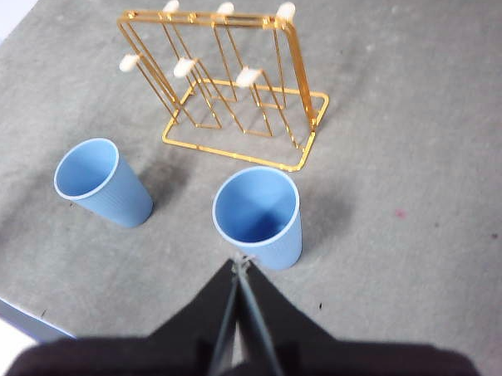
forward gap from the jaw tips along the gripper's pointing direction to the cup at (259, 214) (centimeters) = 26
L/R of the cup at (259, 214) w.r.t. gripper = right
